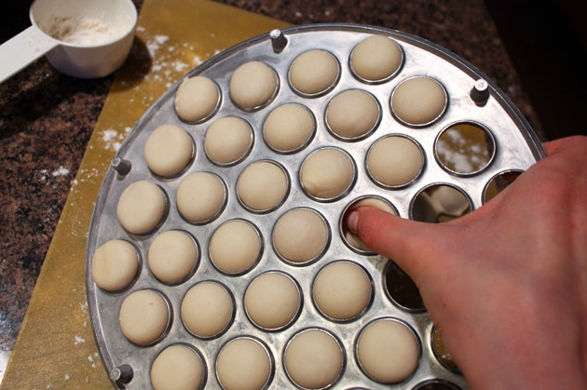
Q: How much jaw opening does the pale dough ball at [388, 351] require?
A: 2.6 centimeters
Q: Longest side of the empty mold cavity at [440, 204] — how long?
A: 2.9 centimeters
